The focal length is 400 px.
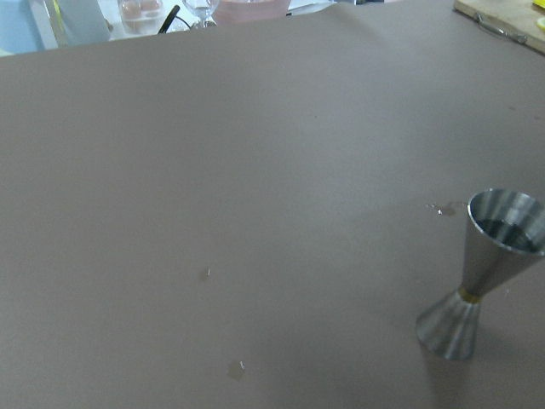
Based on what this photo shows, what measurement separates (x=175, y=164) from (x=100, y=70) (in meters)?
0.256

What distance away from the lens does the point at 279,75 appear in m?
0.563

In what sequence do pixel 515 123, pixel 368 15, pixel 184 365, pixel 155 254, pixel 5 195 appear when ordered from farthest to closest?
pixel 368 15
pixel 515 123
pixel 5 195
pixel 155 254
pixel 184 365

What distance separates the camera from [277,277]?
0.318 metres

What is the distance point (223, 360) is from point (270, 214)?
0.143 metres

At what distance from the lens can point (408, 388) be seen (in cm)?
25.7

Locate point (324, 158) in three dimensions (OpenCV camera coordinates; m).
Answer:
(0.055, -0.053, 0.429)

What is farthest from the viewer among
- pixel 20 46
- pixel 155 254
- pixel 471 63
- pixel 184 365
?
pixel 20 46

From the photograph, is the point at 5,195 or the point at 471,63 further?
the point at 471,63

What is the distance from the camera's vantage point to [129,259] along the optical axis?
33.0cm

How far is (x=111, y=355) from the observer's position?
0.271m

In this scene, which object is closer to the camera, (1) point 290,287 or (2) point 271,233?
(1) point 290,287

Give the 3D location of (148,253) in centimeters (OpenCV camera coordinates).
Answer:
(-10.5, 3.9, 33.4)

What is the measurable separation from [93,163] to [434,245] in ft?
1.141

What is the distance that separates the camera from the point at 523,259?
0.195 metres

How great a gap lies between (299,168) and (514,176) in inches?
8.82

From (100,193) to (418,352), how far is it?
31.3 cm

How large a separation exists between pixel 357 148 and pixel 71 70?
42.4 centimetres

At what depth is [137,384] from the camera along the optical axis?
0.257m

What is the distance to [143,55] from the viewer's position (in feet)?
1.971

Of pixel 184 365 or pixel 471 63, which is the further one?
pixel 471 63

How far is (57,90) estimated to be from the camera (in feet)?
1.724

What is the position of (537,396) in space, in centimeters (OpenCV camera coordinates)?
(17.1, 12.3, 25.4)
